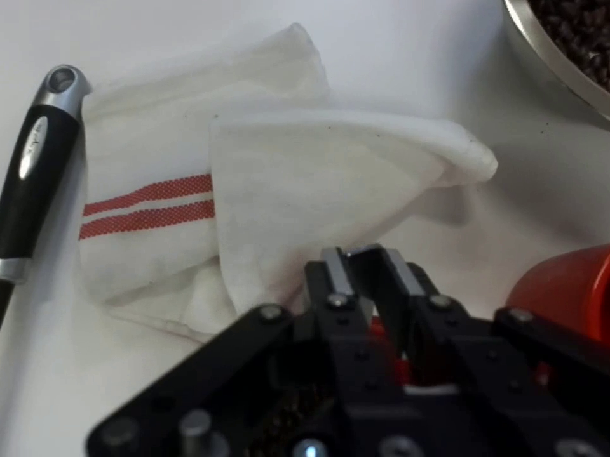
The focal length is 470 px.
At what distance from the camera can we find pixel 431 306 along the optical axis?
0.130 meters

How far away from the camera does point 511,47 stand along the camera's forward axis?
28.3cm

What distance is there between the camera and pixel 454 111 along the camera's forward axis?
279 mm

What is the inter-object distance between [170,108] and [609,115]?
0.205 metres

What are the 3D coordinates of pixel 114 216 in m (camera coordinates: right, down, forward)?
(-0.094, -0.006, 0.224)

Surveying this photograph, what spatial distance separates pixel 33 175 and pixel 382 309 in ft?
0.633

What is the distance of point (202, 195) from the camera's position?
229mm

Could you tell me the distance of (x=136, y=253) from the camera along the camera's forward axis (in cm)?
22.3

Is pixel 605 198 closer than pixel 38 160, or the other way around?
pixel 38 160

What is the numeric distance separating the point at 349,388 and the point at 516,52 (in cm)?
23.2

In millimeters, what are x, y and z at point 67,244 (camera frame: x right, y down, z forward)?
(-136, 9, 258)

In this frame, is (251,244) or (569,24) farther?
(569,24)

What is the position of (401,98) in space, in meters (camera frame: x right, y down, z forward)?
(0.056, -0.077, 0.279)

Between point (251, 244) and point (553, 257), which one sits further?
point (553, 257)

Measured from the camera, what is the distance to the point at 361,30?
11.25 inches

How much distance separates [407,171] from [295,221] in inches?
2.48

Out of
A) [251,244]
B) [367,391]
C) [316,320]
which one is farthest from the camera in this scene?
[251,244]

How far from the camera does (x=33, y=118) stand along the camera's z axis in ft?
0.796

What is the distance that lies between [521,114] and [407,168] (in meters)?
0.094

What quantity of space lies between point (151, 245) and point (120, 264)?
18mm

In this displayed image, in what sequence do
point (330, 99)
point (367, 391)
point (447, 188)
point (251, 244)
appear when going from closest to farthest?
point (367, 391) → point (251, 244) → point (330, 99) → point (447, 188)

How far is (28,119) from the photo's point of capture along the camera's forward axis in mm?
243

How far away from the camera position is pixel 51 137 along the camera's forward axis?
0.243 metres
